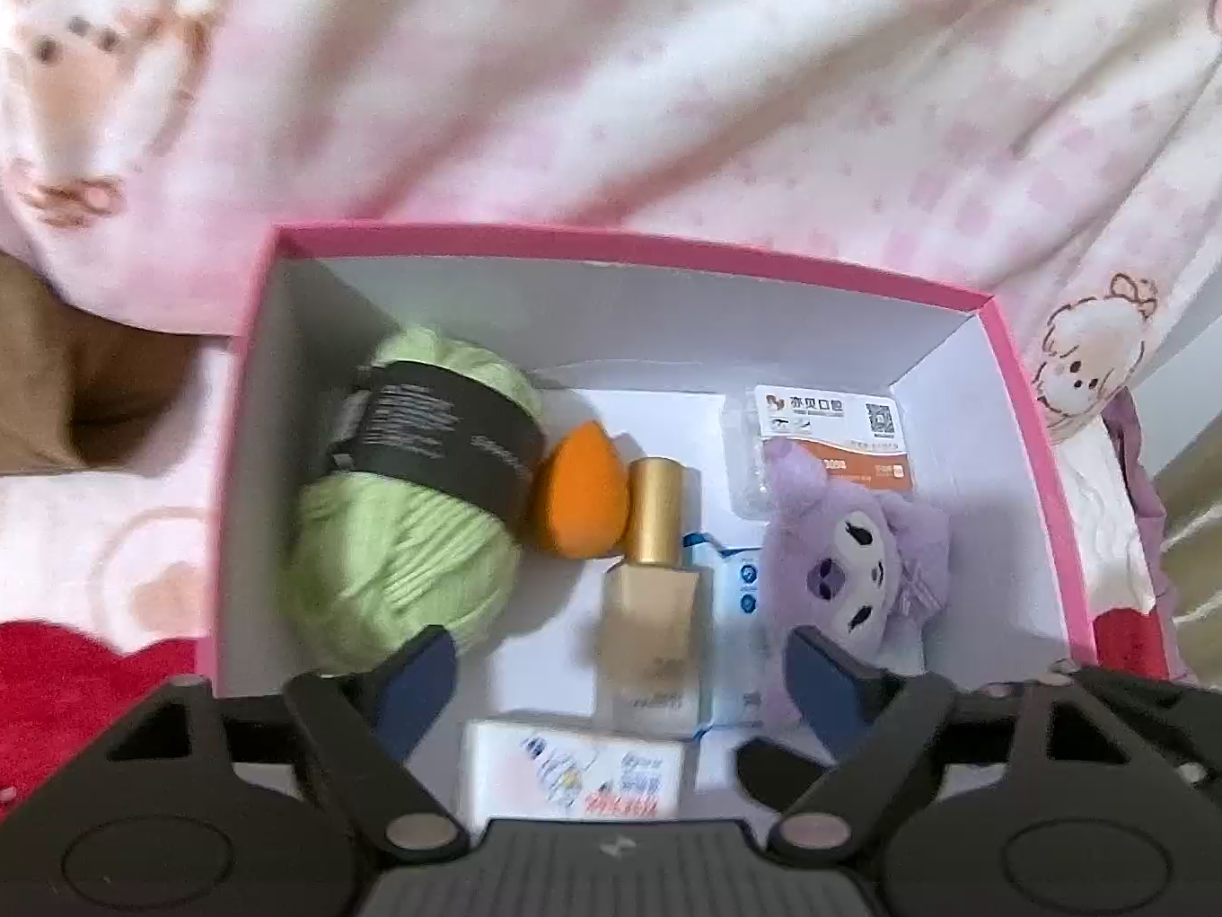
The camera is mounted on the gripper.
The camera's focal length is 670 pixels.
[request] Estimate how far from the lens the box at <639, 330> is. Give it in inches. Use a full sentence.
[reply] Measured from the camera, the box at <639, 330> is 10.2 in away.
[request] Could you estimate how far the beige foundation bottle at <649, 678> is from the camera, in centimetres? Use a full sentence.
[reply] The range from the camera to the beige foundation bottle at <649, 678> is 23.1 cm.
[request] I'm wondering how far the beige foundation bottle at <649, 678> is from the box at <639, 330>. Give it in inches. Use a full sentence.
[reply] The beige foundation bottle at <649, 678> lies at a distance from the box at <639, 330> of about 5.2 in.
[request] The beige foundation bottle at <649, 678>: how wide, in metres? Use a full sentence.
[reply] A grasp on the beige foundation bottle at <649, 678> requires a jaw opening of about 0.034 m.
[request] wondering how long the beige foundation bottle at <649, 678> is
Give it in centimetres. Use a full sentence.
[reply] Taking its longest dimension, the beige foundation bottle at <649, 678> measures about 10.8 cm.
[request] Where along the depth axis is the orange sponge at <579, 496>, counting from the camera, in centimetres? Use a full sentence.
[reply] Seen from the camera, the orange sponge at <579, 496> lies at a depth of 24.8 cm.
